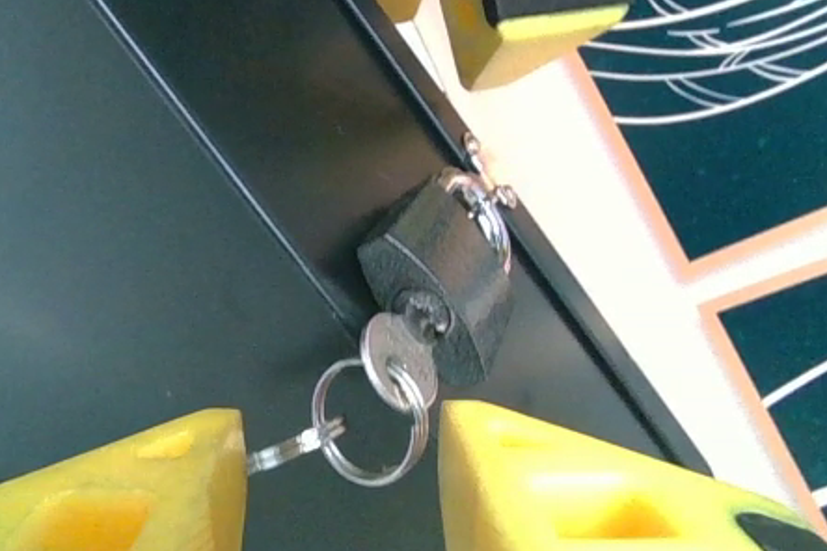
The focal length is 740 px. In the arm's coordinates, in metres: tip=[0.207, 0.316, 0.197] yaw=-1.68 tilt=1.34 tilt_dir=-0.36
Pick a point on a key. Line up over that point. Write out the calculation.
Key: pixel (393, 354)
Where the gripper would land: (269, 472)
Error right in the picture ≈ 0.017 m
Error up in the picture ≈ 0.022 m
Picture right, in the arm's axes = (cos(yaw), sin(yaw)) = (cos(-1.68), sin(-1.68)) = (-0.109, -0.994)
Picture up, in the arm's axes = (-sin(yaw), cos(yaw)) = (0.994, -0.109)
Move = error right · picture right + error up · picture up = 0.017 · (-0.109, -0.994) + 0.022 · (0.994, -0.109) = (0.020, -0.019) m
Goal = tip + move = (0.207, 0.316) + (0.020, -0.019) = (0.227, 0.297) m
Length of the move = √(0.020² + (-0.019)²) = 0.028 m
Lined up already (within 0.02 m)? 0.028 ≥ 0.02, so no
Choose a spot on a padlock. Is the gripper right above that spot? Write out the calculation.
Padlock: pixel (444, 276)
Where the gripper would land: (269, 472)
Error right in the picture ≈ 0.022 m
Error up in the picture ≈ 0.036 m
Picture right, in the arm's axes = (cos(yaw), sin(yaw)) = (cos(-1.68), sin(-1.68)) = (-0.109, -0.994)
Picture up, in the arm's axes = (-sin(yaw), cos(yaw)) = (0.994, -0.109)
Move = error right · picture right + error up · picture up = 0.022 · (-0.109, -0.994) + 0.036 · (0.994, -0.109) = (0.033, -0.026) m
Goal = tip + move = (0.207, 0.316) + (0.033, -0.026) = (0.240, 0.290) m
Length of the move = √(0.033² + (-0.026)²) = 0.042 m
Lined up (within 0.02 m)? 0.042 ≥ 0.02, so no
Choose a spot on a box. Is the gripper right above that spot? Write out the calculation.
Box: pixel (62, 146)
Where the gripper would land: (269, 472)
Error right in the picture ≈ -0.033 m
Error up in the picture ≈ 0.059 m
Picture right, in the arm's axes = (cos(yaw), sin(yaw)) = (cos(-1.68), sin(-1.68)) = (-0.109, -0.994)
Picture up, in the arm's axes = (-sin(yaw), cos(yaw)) = (0.994, -0.109)
Move = error right · picture right + error up · picture up = -0.033 · (-0.109, -0.994) + 0.059 · (0.994, -0.109) = (0.062, 0.026) m
Goal = tip + move = (0.207, 0.316) + (0.062, 0.026) = (0.269, 0.342) m
Length of the move = √(0.062² + 0.026²) = 0.067 m
Lined up (within 0.02 m)? 0.067 ≥ 0.02, so no
